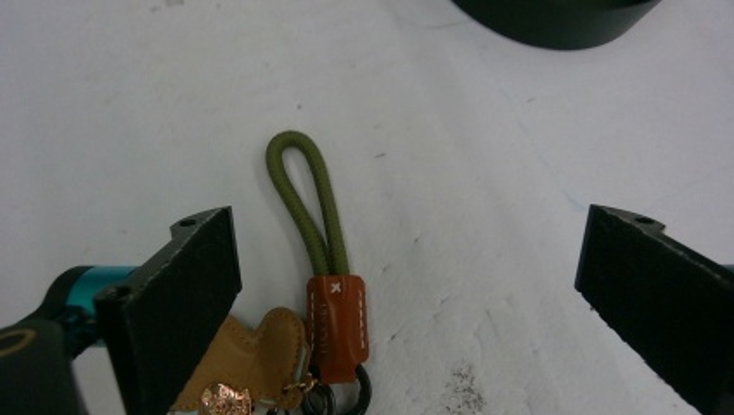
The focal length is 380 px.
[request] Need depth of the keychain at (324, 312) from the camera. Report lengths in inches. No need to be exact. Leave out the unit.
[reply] 6
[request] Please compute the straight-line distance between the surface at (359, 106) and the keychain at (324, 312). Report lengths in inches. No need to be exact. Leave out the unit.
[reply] 4
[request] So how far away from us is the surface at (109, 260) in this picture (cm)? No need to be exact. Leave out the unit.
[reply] 15
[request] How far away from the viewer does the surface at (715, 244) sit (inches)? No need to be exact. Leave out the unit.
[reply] 7
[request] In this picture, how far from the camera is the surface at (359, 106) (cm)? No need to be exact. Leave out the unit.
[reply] 18
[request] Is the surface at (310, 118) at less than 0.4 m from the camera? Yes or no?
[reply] Yes
